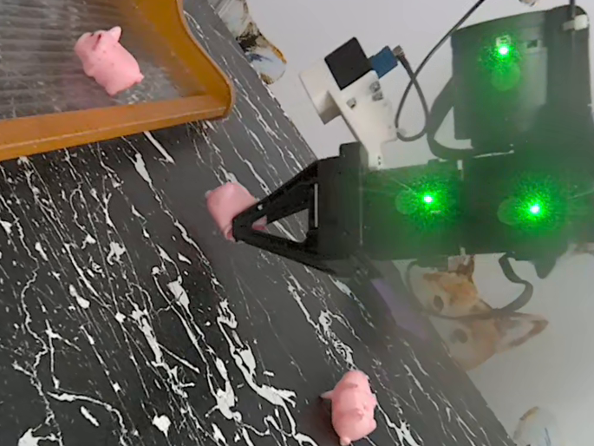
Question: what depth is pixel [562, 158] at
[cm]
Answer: 34.2 centimetres

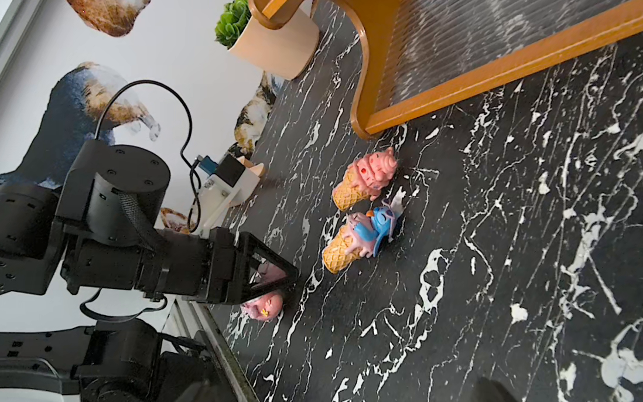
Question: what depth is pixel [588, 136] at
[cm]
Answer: 22.6 centimetres

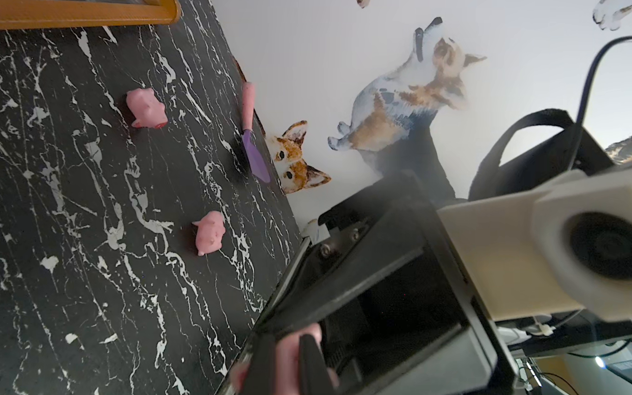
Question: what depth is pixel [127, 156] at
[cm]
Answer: 29.6 centimetres

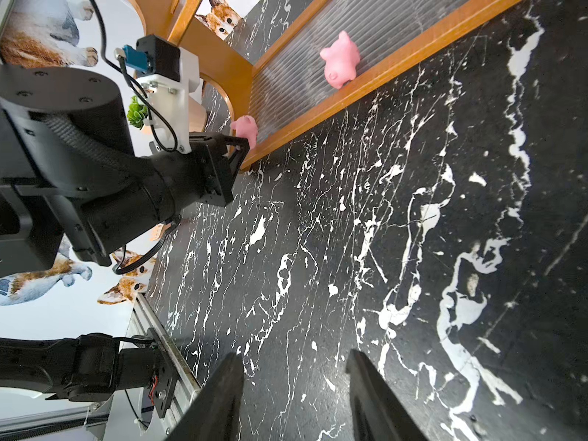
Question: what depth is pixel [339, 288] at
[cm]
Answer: 22.1 centimetres

